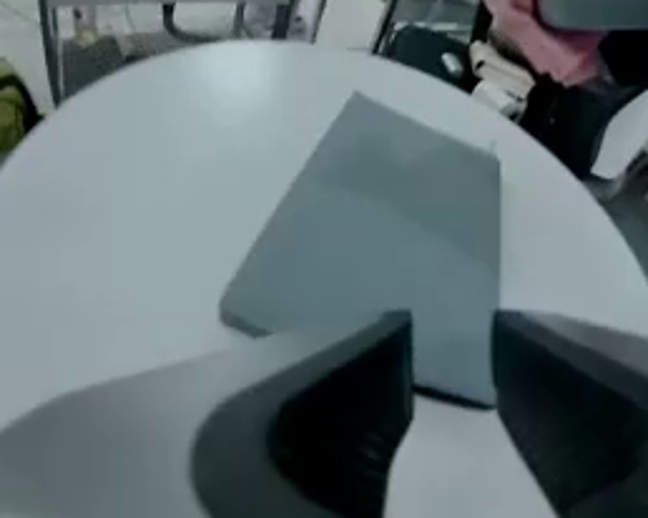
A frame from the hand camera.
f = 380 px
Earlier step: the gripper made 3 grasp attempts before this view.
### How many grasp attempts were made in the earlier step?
3 attempts

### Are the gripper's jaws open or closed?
Open

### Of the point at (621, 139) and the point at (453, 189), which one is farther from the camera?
The point at (621, 139)

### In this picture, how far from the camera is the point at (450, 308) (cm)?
24.6 cm

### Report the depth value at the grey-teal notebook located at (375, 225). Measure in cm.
26.6 cm

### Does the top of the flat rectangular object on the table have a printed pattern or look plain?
It looks plain, with only soft changes in shade across it.

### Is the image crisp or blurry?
The image is somewhat blurry, with soft detail.

